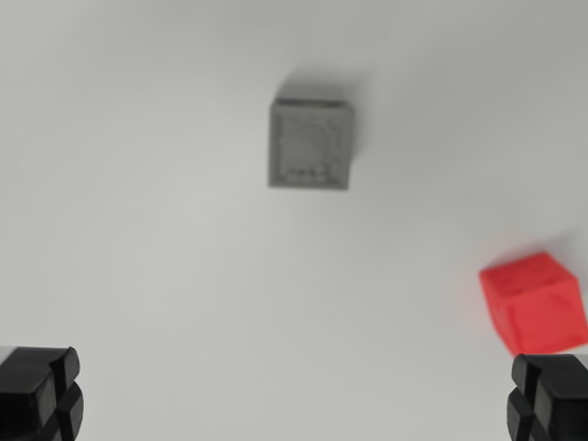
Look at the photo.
Q1. Depth of pixel (470,322) from the viewer? Tell me briefly.
A1. In this image, the depth of pixel (470,322) is roughly 17.4 inches.

Q2. Has pixel (421,81) got more than 9.3 inches of space between it and the camera?
A2. yep

Q3. Say the depth of pixel (234,349). Tell me briefly.
A3. From the lens, pixel (234,349) is about 18.0 inches away.

Q4. How much distance separates the camera from pixel (450,73)? Tell me briefly.
A4. The depth of pixel (450,73) is 15.2 inches.

Q5. How far is pixel (132,112) from me, looking through this camera? Tell me briefly.
A5. Seen from the camera, pixel (132,112) lies at a depth of 15.8 inches.

